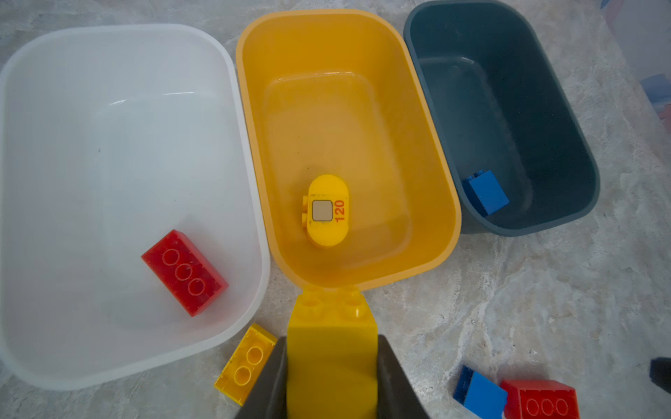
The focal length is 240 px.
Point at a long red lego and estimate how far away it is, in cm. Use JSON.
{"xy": [175, 261], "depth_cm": 20.0}
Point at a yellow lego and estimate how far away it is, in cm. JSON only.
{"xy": [238, 377], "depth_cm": 19.1}
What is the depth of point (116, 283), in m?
0.207
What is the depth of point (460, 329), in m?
0.248
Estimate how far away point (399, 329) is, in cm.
23.8
